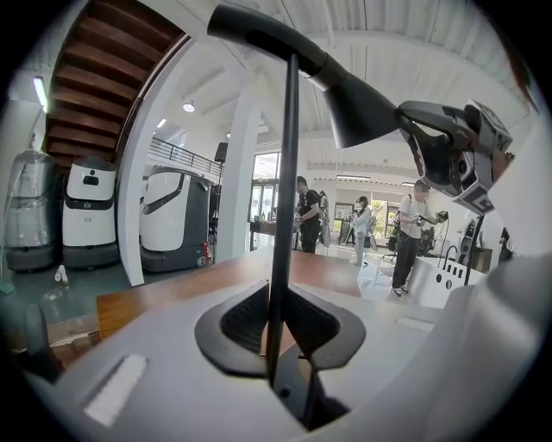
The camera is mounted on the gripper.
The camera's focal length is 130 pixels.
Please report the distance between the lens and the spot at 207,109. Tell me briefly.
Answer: The depth of the spot at 207,109 is 15.0ft.
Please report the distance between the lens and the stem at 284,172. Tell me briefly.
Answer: The depth of the stem at 284,172 is 0.3ft.
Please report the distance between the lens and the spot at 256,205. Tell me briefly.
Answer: The depth of the spot at 256,205 is 23.8ft.
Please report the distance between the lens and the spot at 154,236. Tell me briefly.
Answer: The depth of the spot at 154,236 is 3.1ft.
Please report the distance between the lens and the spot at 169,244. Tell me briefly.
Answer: The depth of the spot at 169,244 is 3.4ft.
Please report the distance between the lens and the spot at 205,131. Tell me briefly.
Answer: The depth of the spot at 205,131 is 19.0ft.
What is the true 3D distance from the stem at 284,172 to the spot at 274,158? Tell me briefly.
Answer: The 3D distance between the stem at 284,172 and the spot at 274,158 comes to 24.6ft.
